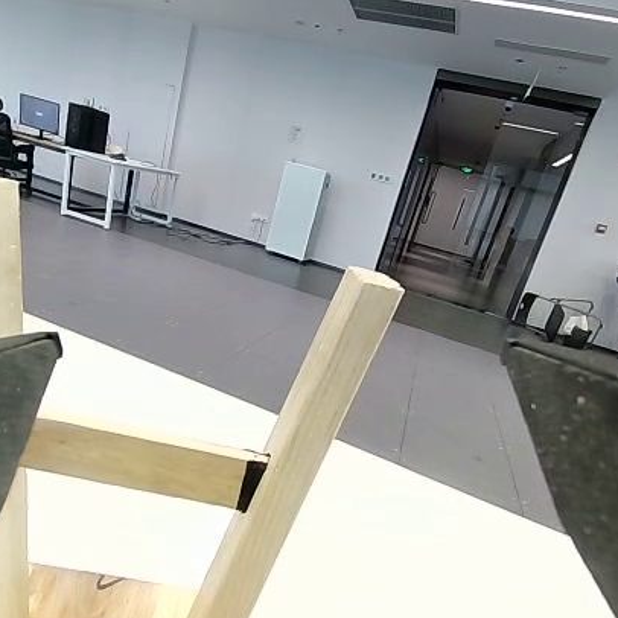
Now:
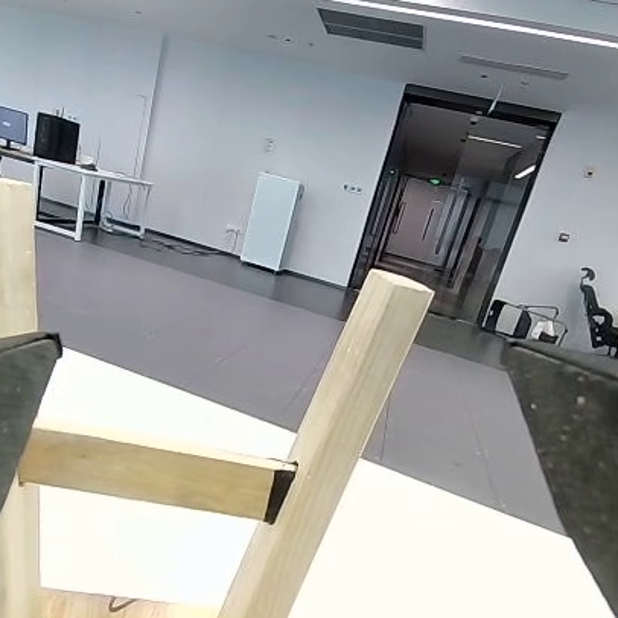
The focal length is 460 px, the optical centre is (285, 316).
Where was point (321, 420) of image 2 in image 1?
[292, 415]
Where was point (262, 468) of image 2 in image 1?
[235, 458]
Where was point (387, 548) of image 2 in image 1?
[380, 541]
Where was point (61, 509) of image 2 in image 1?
[63, 490]
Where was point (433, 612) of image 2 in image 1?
[420, 606]
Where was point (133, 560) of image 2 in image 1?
[127, 542]
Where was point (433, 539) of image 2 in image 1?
[428, 534]
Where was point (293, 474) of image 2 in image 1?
[264, 465]
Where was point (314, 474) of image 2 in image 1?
[282, 466]
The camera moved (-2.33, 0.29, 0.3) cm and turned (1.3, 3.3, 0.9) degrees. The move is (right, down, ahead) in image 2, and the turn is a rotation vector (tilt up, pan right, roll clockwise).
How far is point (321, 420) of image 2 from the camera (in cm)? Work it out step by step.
In image 1: (292, 415)
Lens distortion: small
Without the rotation = (292, 415) rotated by (-1.3, -3.3, -0.9) degrees = (267, 426)
Parallax in x = 267 - 321 = -54 px
Pixels from centre = 267 - 285 = -18 px
Depth = (focal length * move right - pixels from centre * move ahead) / parallax = (460 * (-2.33) - (-18) * 0.3) / (-54) = (-1071.8 - (-5.4)) / (-54) = -1066.4 / (-54) = 19.7 cm
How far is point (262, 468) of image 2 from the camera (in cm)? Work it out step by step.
In image 1: (235, 458)
Lens distortion: small
Without the rotation = (235, 458) rotated by (-1.3, -3.3, -0.9) degrees = (210, 472)
Parallax in x = 210 - 262 = -52 px
Pixels from centre = 210 - 285 = -75 px
Depth = (focal length * move right - pixels from centre * move ahead) / parallax = (460 * (-2.33) - (-75) * 0.3) / (-52) = (-1071.8 - (-22.5)) / (-52) = -1049.3 / (-52) = 20.2 cm
